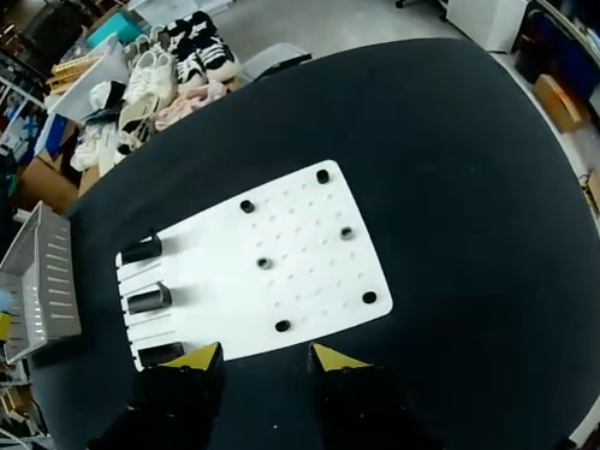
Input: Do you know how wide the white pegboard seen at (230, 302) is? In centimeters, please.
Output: 15.8 centimeters
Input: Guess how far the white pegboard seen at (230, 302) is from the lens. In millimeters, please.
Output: 244 millimeters
